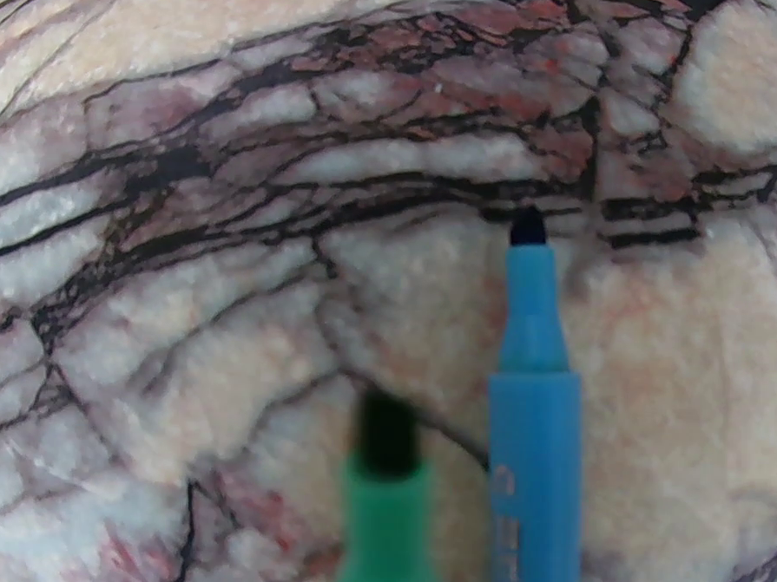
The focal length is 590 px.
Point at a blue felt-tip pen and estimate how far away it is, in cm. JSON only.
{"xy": [532, 451], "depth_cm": 8.5}
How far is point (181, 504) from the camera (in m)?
0.100
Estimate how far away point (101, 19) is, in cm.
9.8
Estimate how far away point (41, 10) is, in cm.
9.8
